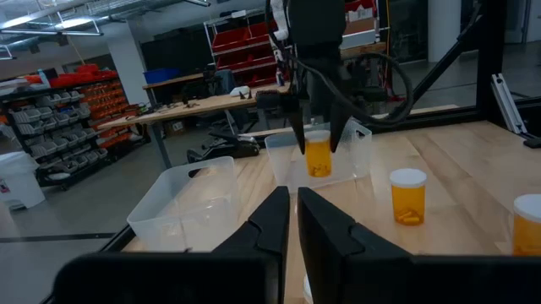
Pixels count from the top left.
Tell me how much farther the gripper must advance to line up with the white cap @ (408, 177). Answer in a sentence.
The remaining forward travel before the fingers are even with the white cap @ (408, 177) is 23.4 centimetres.

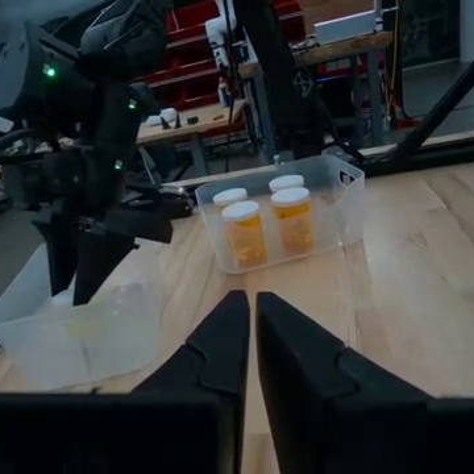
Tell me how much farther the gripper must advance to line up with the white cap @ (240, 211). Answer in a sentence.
The remaining forward travel before the fingers are even with the white cap @ (240, 211) is 39.4 centimetres.

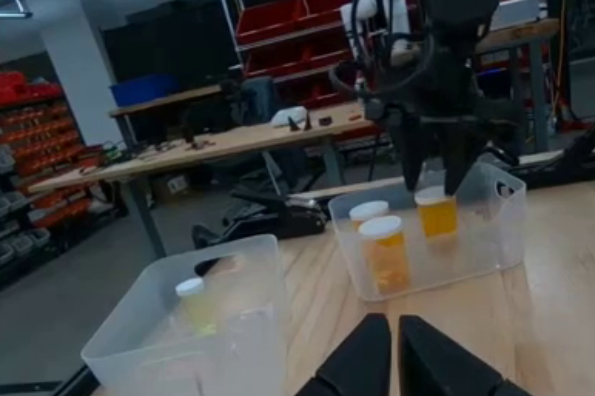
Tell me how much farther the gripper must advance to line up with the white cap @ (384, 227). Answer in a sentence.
The remaining forward travel before the fingers are even with the white cap @ (384, 227) is 39.2 centimetres.

